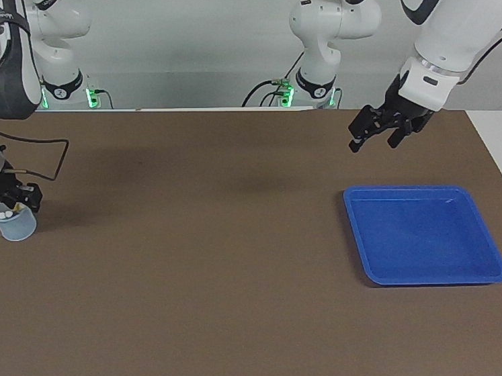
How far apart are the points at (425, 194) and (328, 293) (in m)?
0.388
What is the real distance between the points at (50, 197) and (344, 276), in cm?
72.8
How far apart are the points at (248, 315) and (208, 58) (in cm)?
128.8
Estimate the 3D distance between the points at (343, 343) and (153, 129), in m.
0.731
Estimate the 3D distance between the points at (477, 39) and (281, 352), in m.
0.637
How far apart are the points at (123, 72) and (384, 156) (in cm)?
121.8
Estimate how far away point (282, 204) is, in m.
1.056
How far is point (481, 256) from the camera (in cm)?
97.8
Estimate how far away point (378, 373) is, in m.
0.823
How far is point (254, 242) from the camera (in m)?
0.991
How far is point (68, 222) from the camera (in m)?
1.016
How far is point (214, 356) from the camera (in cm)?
84.2
